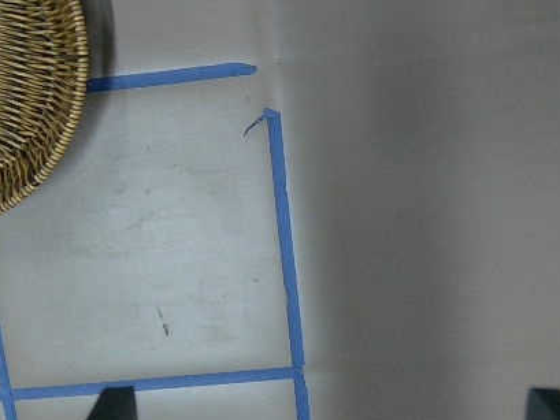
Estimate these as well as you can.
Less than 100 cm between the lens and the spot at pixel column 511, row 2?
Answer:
Yes.
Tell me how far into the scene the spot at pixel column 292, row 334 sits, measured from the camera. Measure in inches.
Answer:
The spot at pixel column 292, row 334 has a depth from the camera of 19.4 in.
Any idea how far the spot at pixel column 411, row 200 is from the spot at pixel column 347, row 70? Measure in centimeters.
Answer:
The distance of the spot at pixel column 411, row 200 from the spot at pixel column 347, row 70 is about 10.5 cm.
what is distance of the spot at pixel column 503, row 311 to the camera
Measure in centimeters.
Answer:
The distance between the lens and the spot at pixel column 503, row 311 is 48.6 cm.
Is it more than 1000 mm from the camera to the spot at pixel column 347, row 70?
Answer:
No.
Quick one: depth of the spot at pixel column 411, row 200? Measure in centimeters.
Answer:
The range from the camera to the spot at pixel column 411, row 200 is 46.8 cm.
